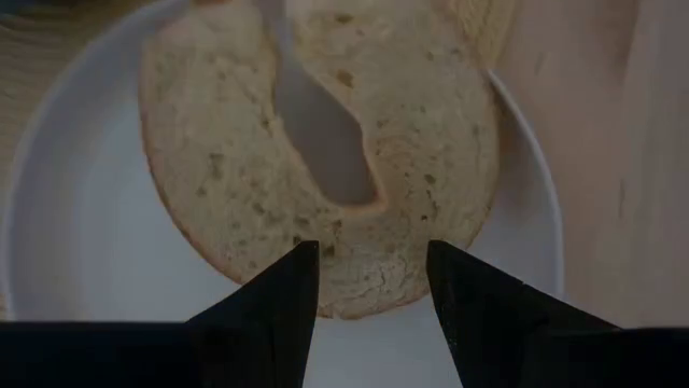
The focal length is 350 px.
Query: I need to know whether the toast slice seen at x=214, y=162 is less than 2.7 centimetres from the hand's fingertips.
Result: no
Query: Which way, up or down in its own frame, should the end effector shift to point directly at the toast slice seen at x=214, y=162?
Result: up
